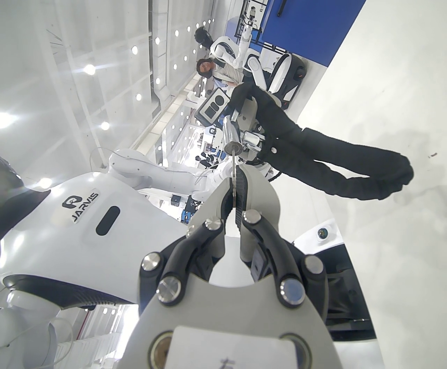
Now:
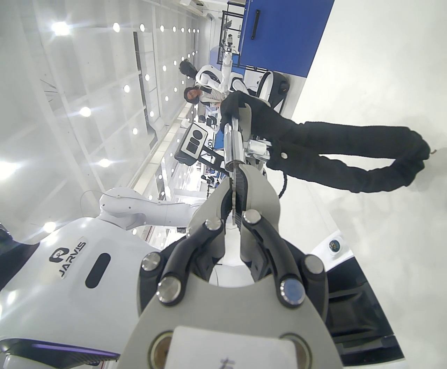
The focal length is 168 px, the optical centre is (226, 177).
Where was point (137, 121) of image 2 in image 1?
[141, 86]
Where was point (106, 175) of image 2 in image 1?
[105, 138]
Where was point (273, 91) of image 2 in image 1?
[288, 76]
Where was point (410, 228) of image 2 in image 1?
[401, 216]
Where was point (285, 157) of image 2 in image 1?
moved
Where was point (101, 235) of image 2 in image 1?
[112, 190]
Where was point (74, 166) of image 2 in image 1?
[73, 125]
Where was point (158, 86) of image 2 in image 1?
[167, 51]
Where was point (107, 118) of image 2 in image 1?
[111, 79]
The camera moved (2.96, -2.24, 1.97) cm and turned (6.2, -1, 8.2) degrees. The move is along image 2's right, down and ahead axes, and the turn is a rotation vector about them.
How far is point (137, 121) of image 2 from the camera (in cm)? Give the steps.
In image 1: (141, 86)
Lens distortion: small
Corrected for the turn = (141, 86) rotated by (-6.2, 1, -8.2) degrees = (138, 121)
Disparity in x = 138 - 137 = 1 px, too small to triangulate
Depth ≈ 462.7 cm
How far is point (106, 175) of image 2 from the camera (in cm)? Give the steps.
In image 1: (105, 138)
Lens distortion: too large to triangulate
Depth ≈ 395.1 cm
